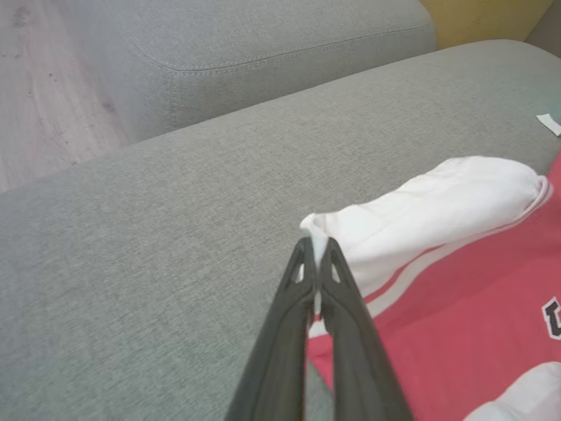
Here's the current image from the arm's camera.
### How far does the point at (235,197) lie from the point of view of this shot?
It's about 205 mm away.

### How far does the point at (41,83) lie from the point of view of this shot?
It's about 808 mm away.

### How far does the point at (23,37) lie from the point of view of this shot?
It's about 910 mm away.

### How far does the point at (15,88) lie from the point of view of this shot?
It's about 791 mm away.

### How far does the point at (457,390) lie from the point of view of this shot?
It's about 131 mm away.

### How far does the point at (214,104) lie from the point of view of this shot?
It's about 374 mm away.

